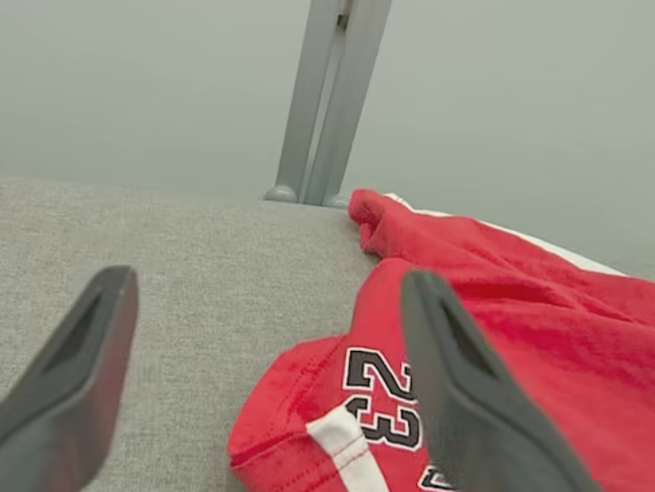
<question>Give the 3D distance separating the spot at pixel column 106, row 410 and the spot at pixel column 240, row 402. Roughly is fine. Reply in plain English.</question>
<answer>As the crow flies, the spot at pixel column 106, row 410 to the spot at pixel column 240, row 402 is 182 mm.</answer>
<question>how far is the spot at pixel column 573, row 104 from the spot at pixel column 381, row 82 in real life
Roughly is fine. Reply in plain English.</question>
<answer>The vector from the spot at pixel column 381, row 82 to the spot at pixel column 573, row 104 has a length of 224 mm.</answer>
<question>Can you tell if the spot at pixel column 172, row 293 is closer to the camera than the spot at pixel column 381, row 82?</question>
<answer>yes</answer>
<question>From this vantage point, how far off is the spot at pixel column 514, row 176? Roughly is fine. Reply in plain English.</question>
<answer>The estimated depth of the spot at pixel column 514, row 176 from the camera is 809 mm.</answer>
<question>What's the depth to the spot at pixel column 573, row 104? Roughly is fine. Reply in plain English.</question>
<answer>The range from the camera to the spot at pixel column 573, row 104 is 775 mm.</answer>
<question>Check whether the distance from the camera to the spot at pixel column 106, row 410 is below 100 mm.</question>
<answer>yes</answer>
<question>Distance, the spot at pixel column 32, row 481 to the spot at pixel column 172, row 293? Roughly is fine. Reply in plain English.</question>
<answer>In the real scene, the spot at pixel column 32, row 481 and the spot at pixel column 172, row 293 are separated by 253 mm, point to point.</answer>
